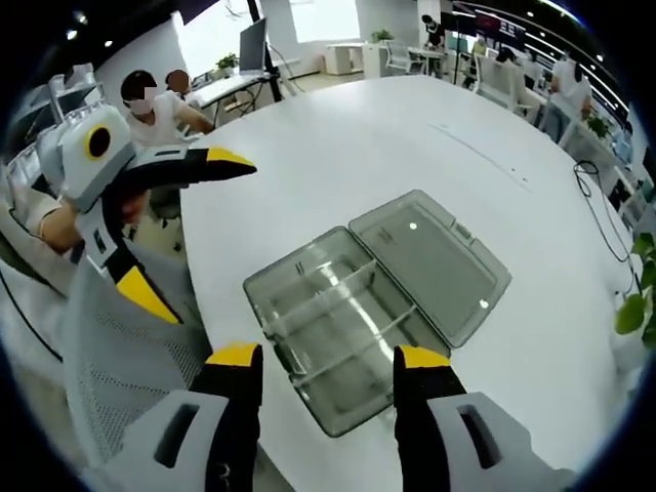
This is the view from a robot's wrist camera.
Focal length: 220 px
Prompt: Estimate depth: the standing dividers seen at x=319, y=297. Measure in mm.
Response: around 177 mm

Prompt: Compute the depth of pixel x=391, y=337 in camera coordinates. Measure in mm.
Response: around 193 mm

Prompt: What's the range from the camera to pixel x=215, y=365, in mm?
Response: around 77 mm

Prompt: Camera-to-pixel x=224, y=326 range, in mm?
Response: around 219 mm

Prompt: Estimate the true distance between the standing dividers seen at x=319, y=297 and pixel x=452, y=248. Measure in mm.
Response: around 152 mm

Prompt: For this photo, is pixel x=352, y=75 or pixel x=326, y=197 closer to the camera?
Response: pixel x=326, y=197

Prompt: What depth would a depth sensor at the camera report for pixel x=452, y=248, in mm?
Response: around 209 mm

Prompt: what depth is pixel x=299, y=420 at
Measure in mm.
Response: around 158 mm

